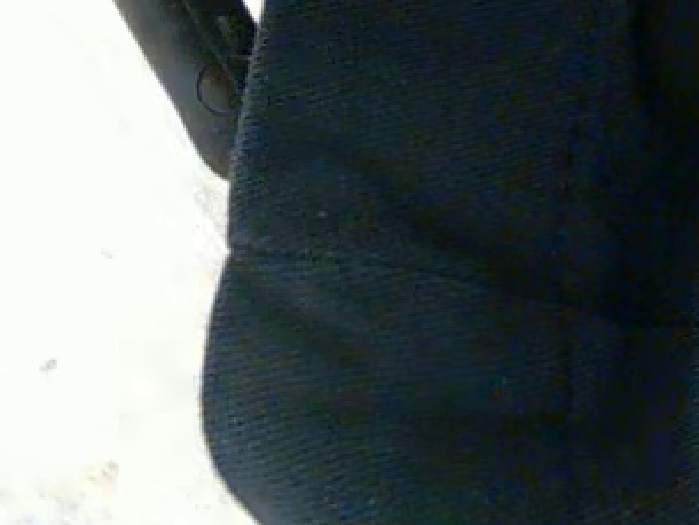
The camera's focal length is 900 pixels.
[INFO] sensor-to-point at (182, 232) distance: 72cm.
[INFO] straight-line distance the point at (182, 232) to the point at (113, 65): 15cm.
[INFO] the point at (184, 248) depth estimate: 71cm.
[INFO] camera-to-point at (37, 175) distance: 70cm.
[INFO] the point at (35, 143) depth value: 71cm.
